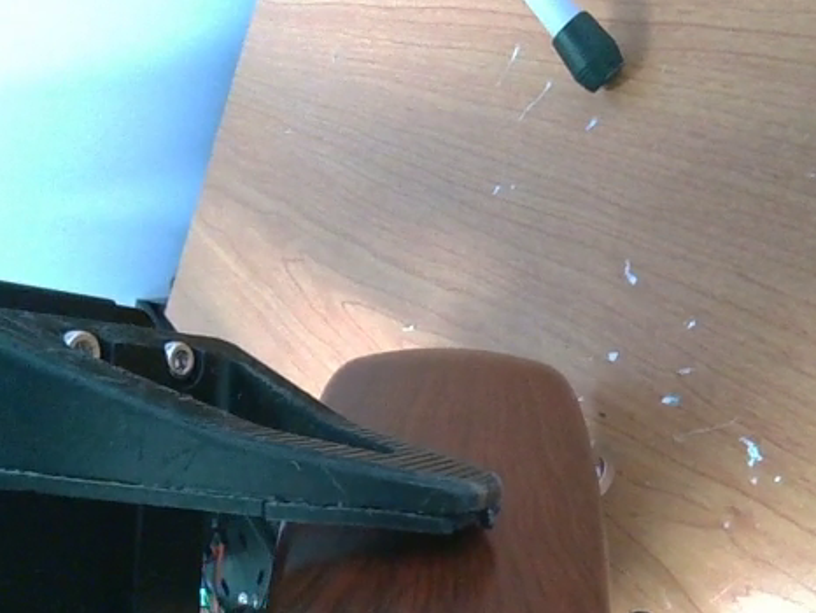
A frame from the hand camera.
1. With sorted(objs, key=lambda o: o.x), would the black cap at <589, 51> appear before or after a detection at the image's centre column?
After
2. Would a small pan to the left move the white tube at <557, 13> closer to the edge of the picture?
Yes
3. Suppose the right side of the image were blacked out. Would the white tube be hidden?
Yes
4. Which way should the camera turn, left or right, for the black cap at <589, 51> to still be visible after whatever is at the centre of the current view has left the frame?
Right
